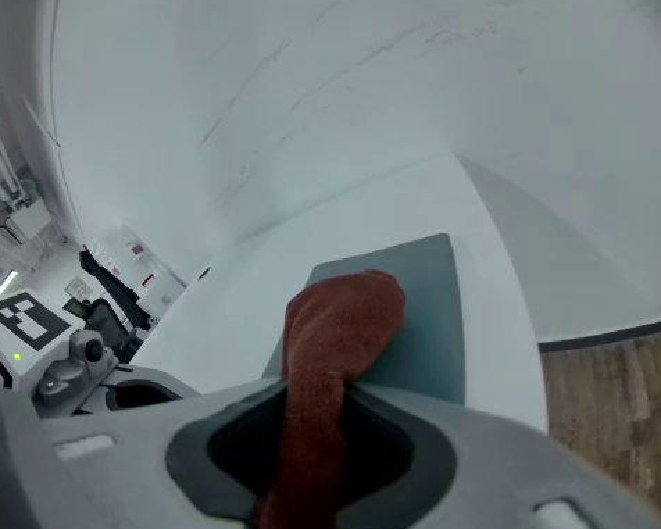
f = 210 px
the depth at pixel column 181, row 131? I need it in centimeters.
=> About 47.2 centimeters
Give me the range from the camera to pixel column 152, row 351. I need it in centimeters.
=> About 43.0 centimeters
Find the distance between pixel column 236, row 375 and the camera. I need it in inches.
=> About 8.1 inches
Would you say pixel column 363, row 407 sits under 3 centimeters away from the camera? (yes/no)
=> No
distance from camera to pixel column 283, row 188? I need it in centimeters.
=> About 51.7 centimeters
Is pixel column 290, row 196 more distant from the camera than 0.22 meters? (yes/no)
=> Yes
